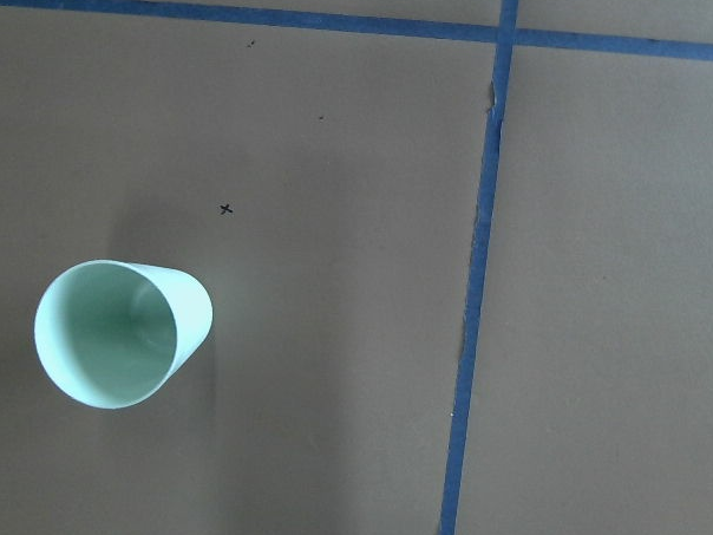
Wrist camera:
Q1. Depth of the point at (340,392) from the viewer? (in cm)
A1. 35.7 cm

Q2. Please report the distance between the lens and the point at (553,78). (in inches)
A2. 13.3 in

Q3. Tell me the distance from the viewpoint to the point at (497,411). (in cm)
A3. 35.2 cm

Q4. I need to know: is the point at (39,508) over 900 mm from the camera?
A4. nope

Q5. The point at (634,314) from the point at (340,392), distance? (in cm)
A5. 19.3 cm

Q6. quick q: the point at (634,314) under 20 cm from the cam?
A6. nope

